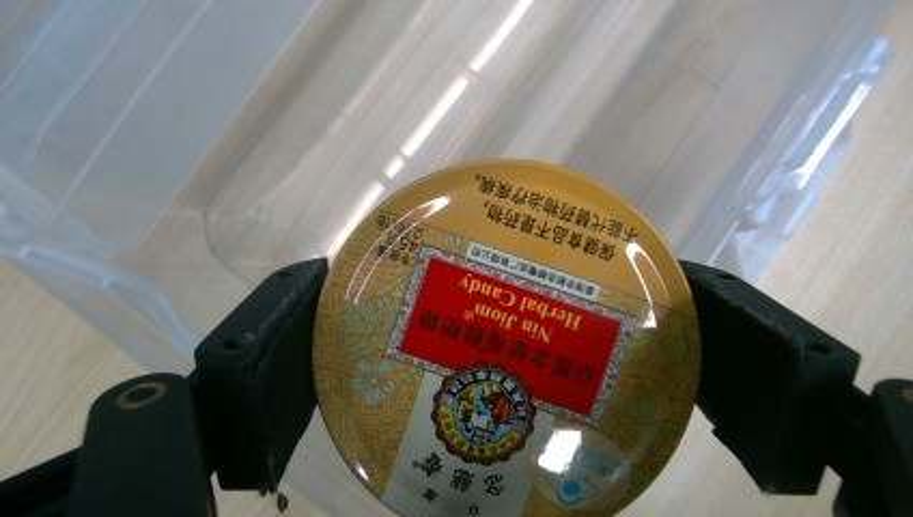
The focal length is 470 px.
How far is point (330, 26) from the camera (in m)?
0.24
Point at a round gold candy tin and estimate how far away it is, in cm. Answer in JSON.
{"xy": [509, 347], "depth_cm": 8.0}
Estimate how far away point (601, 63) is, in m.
0.23
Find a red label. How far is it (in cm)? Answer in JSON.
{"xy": [481, 319], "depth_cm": 8.0}
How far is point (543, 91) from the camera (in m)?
0.23
